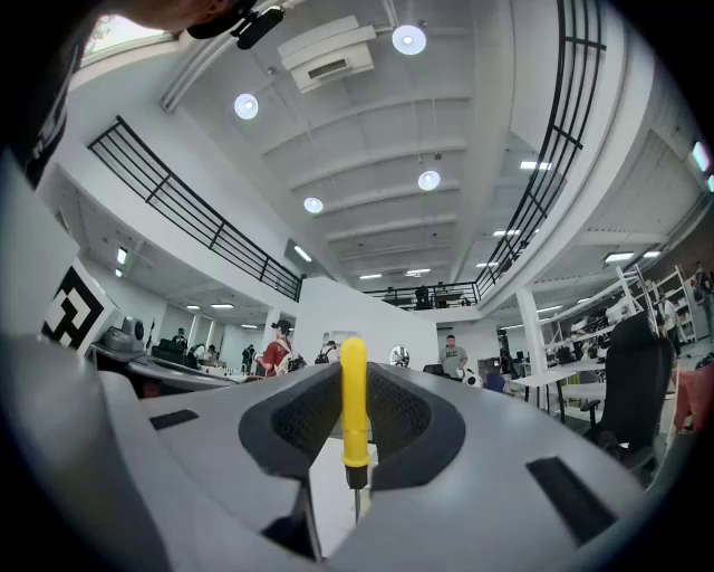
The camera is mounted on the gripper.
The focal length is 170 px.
The distance from the camera to point [209, 207] is 2.63 metres.
The photo places point [412, 200] at a depth of 5.37 metres.
Point [314, 142] lies at roughly 3.73 metres from the camera.
